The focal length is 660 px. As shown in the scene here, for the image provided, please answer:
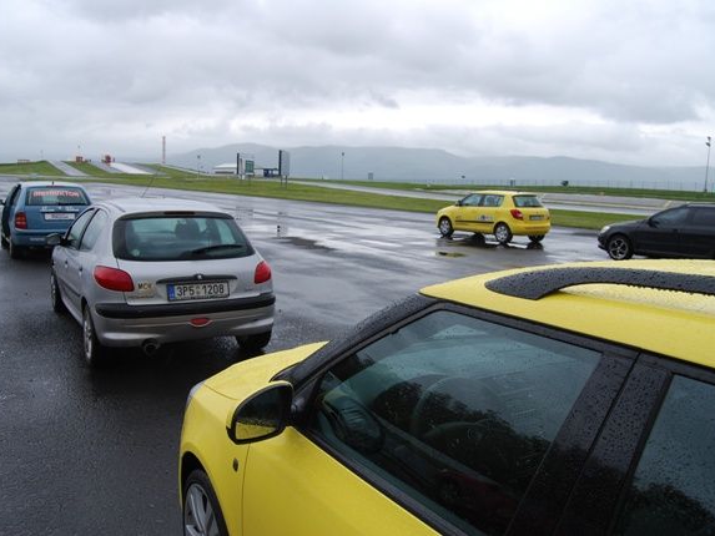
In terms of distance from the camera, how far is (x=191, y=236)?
6487 mm

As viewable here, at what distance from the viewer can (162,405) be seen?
534cm

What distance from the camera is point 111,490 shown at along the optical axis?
3933 mm

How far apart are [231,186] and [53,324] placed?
49122 mm

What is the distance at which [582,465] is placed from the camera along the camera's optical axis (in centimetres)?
147

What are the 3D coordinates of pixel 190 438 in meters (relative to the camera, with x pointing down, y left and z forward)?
(0.79, 0.77, 3.04)

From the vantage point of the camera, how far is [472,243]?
19.4 meters

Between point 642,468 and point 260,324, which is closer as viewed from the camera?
point 642,468

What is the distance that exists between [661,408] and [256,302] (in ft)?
17.0

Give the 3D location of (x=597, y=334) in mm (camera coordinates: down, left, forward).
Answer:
(159, -569, 1581)

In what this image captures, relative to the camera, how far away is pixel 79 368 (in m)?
6.26

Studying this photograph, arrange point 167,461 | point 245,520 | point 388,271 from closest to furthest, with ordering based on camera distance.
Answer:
1. point 245,520
2. point 167,461
3. point 388,271

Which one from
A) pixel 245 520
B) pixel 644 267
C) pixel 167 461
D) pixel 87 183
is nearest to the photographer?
pixel 644 267

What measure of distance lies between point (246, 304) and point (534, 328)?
4789 mm

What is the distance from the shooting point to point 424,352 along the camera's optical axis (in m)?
2.19

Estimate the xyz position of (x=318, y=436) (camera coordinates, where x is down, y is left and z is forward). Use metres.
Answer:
(0.59, 0.13, 2.29)

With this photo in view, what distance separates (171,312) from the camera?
5.91m

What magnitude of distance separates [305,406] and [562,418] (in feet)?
3.36

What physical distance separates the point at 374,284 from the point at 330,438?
29.4 feet

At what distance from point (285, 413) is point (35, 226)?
12641mm

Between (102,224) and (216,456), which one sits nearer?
(216,456)

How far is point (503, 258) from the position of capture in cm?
1586

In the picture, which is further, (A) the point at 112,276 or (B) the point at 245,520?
(A) the point at 112,276
